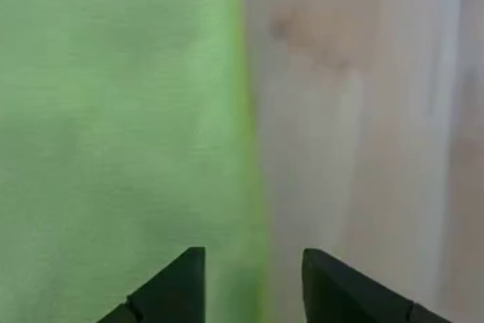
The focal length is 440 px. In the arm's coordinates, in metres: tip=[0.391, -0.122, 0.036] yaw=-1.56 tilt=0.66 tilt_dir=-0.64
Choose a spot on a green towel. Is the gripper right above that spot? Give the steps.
Green towel: pixel (16, 140)
Where the gripper would land: (213, 265)
Gap right in the picture ~ -0.056 m
Gap up in the picture ~ 0.033 m
Picture right, in the arm's axes = (cos(yaw), sin(yaw)) = (cos(-1.56), sin(-1.56)) = (0.011, -1.000)
Picture up, in the arm's axes = (-sin(yaw), cos(yaw)) = (1.000, 0.011)
Move = gap right * picture right + gap up * picture up = -0.056 * (0.011, -1.000) + 0.033 * (1.000, 0.011) = (0.032, 0.056) m
New position = tip + move = (0.391, -0.122) + (0.032, 0.056) = (0.423, -0.066) m
Length of the move = sqrt(0.032**2 + 0.056**2) = 0.064 m
Lined up (within 0.02 m)? 0.064 >= 0.02, so no
